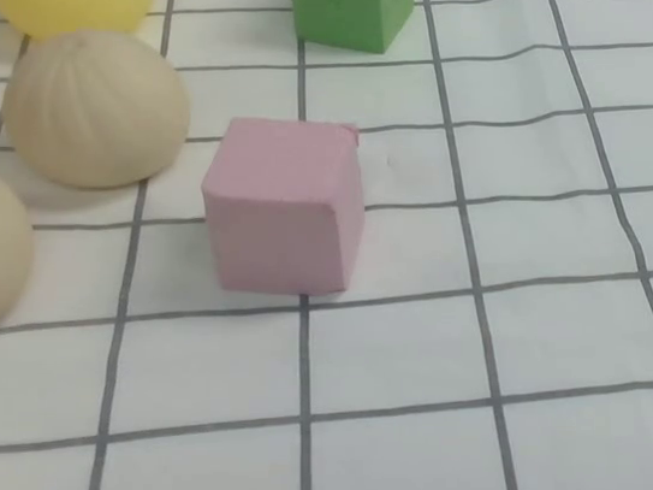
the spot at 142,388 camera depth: 28.5cm
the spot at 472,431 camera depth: 26.4cm
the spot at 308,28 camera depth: 40.0cm
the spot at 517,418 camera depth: 26.5cm
